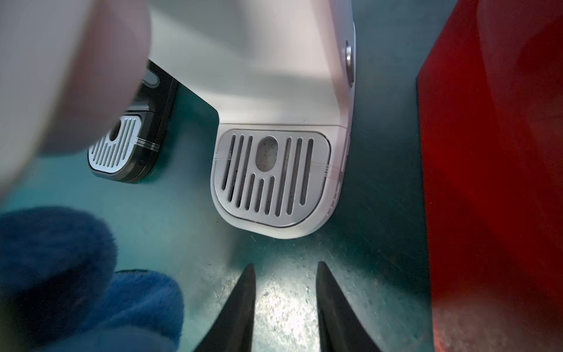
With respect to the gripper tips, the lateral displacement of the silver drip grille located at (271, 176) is 8 mm left.
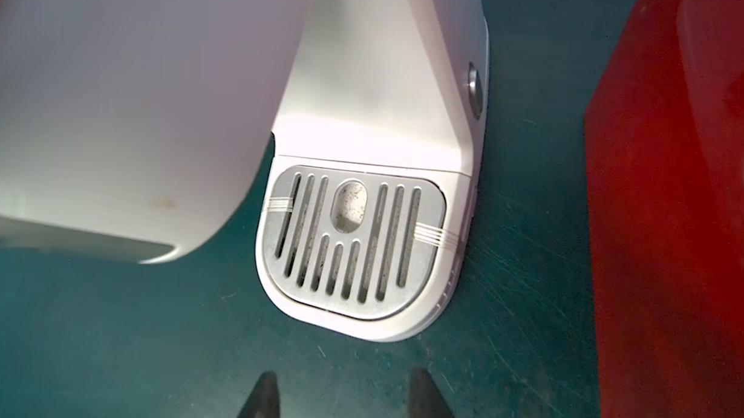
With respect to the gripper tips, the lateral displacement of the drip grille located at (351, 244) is 9 mm right.
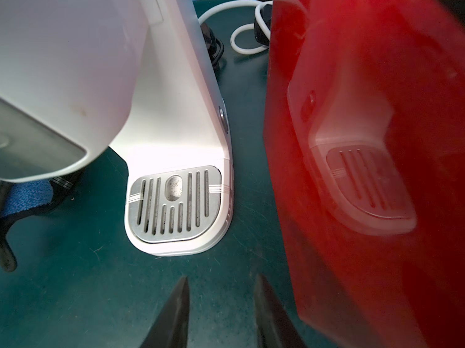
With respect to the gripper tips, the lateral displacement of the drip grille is 41 mm left.
